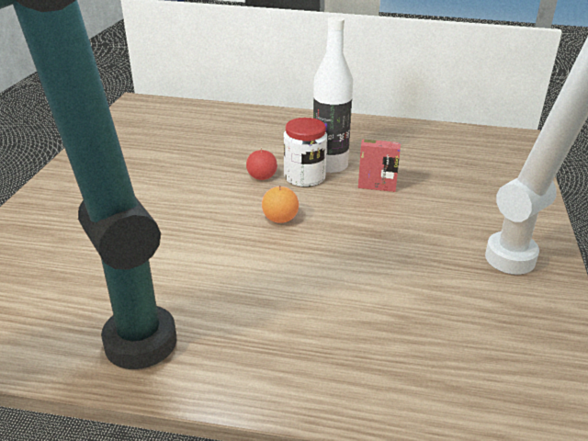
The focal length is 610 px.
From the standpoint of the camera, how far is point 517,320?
893mm

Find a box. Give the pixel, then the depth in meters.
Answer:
(378, 164), 1.164 meters

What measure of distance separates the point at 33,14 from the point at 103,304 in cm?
48.0

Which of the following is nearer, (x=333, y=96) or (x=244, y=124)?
(x=333, y=96)

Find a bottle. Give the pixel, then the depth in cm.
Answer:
(334, 97), 116.1 cm

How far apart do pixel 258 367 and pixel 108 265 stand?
0.778 feet

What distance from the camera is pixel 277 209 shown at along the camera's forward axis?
1.062 meters

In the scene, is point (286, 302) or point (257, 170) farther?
point (257, 170)

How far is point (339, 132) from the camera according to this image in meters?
1.204

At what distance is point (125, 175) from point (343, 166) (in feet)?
2.089

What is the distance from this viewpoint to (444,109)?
5.006 ft

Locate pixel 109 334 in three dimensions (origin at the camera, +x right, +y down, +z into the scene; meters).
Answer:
(-0.244, 0.151, 0.821)

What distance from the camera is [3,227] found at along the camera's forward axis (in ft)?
3.563

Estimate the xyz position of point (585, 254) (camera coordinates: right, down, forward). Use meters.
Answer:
(1.185, 0.136, 2.438)

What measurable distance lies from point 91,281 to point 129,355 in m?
0.212

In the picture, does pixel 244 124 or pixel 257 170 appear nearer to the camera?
pixel 257 170

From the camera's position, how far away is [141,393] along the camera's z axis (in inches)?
30.85

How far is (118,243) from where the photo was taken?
70.5 centimetres

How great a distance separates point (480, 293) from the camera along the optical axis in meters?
0.942

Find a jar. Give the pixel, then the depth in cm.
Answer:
(305, 152), 115.3 cm
